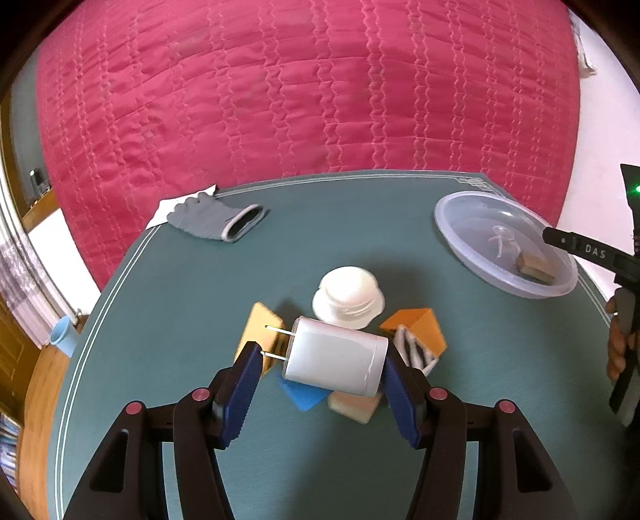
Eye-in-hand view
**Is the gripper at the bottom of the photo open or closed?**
Partly open, around the white plug

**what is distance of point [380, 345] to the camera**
10.1 centimetres

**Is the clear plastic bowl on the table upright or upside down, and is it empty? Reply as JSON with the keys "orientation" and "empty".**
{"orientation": "upright", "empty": false}

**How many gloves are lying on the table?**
There is one glove on the table.

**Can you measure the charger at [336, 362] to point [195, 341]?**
16.8 centimetres

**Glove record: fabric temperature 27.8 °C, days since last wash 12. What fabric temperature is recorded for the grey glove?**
27.8 °C

